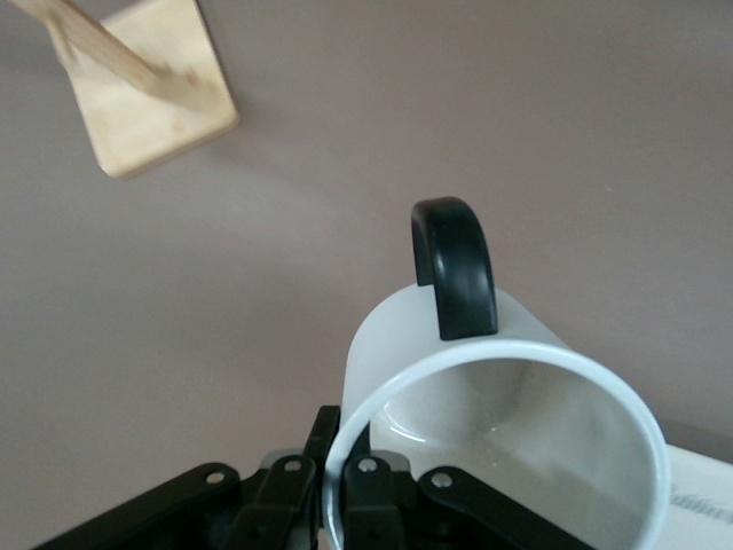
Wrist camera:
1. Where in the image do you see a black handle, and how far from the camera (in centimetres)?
(457, 267), 12 centimeters
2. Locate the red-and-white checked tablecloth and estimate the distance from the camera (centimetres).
This image doesn't seem to have a red-and-white checked tablecloth in it.
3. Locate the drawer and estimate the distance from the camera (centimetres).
I can't spot any drawer.
